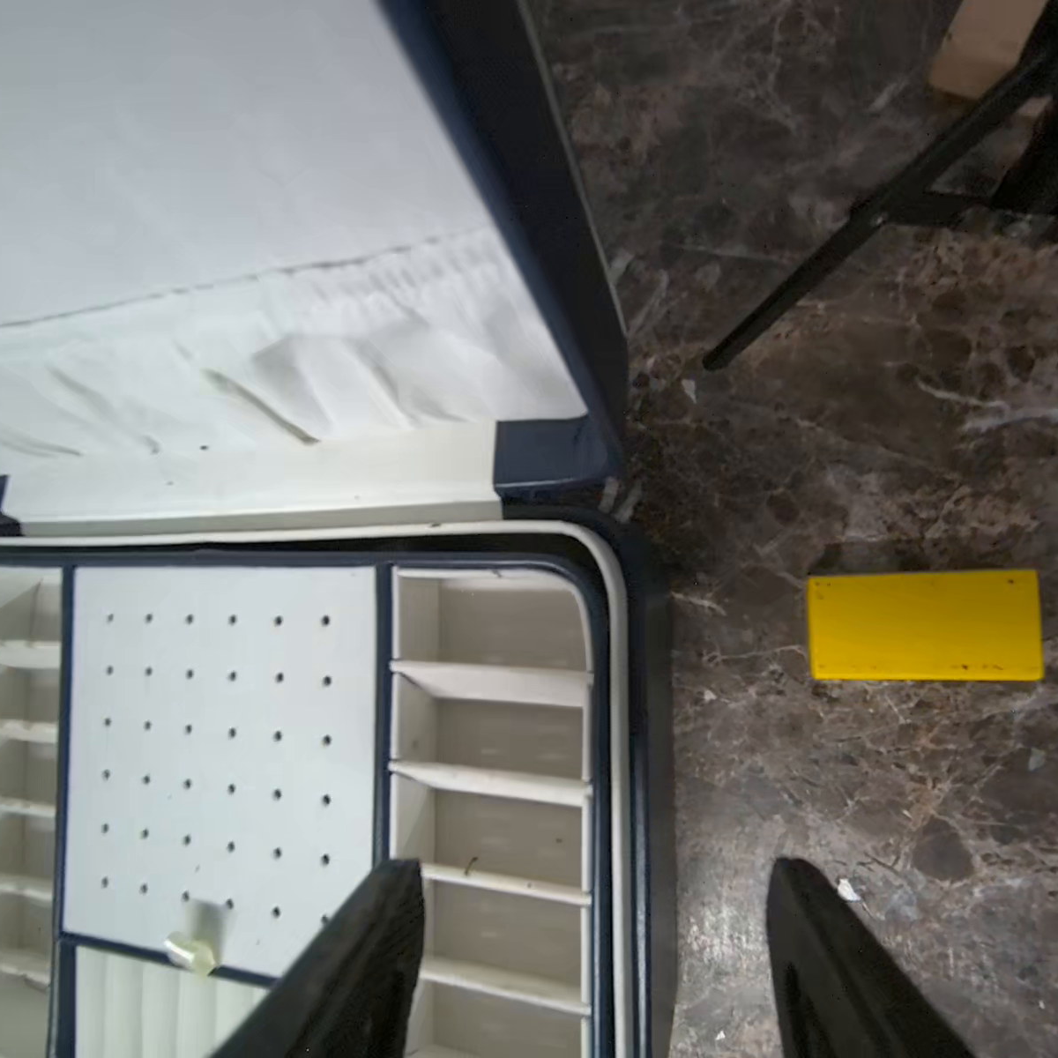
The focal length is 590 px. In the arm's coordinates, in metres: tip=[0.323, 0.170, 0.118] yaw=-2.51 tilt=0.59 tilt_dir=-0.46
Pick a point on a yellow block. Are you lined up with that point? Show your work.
Yellow block: pixel (926, 627)
Spot straight below the gripper: (644, 789)
Offset right in the image ≈ 0.071 m
Offset up in the image ≈ 0.033 m
Image right, in the arm's axes = (cos(yaw), sin(yaw)) = (cos(-2.51), sin(-2.51)) = (-0.807, -0.590)
Image up, in the arm's axes = (-sin(yaw), cos(yaw)) = (0.590, -0.807)
Move = offset right · image right + offset up · image up = 0.071 · (-0.807, -0.590) + 0.033 · (0.590, -0.807) = (-0.038, -0.069) m
Target = tip + move = (0.323, 0.170) + (-0.038, -0.069) = (0.285, 0.101) m
Length of the move = √((-0.038)² + (-0.069)²) = 0.079 m
Lined up (within 0.02 m)? 0.079 ≥ 0.02, so no
